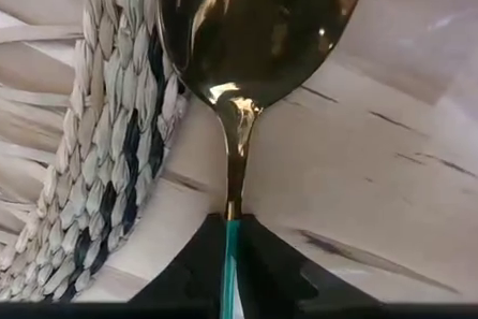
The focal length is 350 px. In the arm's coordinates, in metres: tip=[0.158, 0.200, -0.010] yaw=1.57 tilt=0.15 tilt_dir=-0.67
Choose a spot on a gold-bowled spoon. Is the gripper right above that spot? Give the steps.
Gold-bowled spoon: pixel (251, 20)
Spot straight below the gripper: (227, 225)
Gap right in the picture ≈ 0.003 m
Gap up in the picture ≈ 0.060 m
Picture right, in the arm's axes = (cos(yaw), sin(yaw)) = (cos(1.57), sin(1.57)) = (0.001, 1.000)
Picture up, in the arm's axes = (-sin(yaw), cos(yaw)) = (-1.000, 0.001)
Move = gap right × picture right + gap up × picture up = 0.003 × (0.001, 1.000) + 0.060 × (-1.000, 0.001) = (-0.060, 0.003) m
Goal = tip + move = (0.158, 0.200) + (-0.060, 0.003) = (0.098, 0.203) m
Distance to move = √((-0.060)² + 0.003²) = 0.060 m
Lined up (within 0.02 m)? 0.060 ≥ 0.02, so no
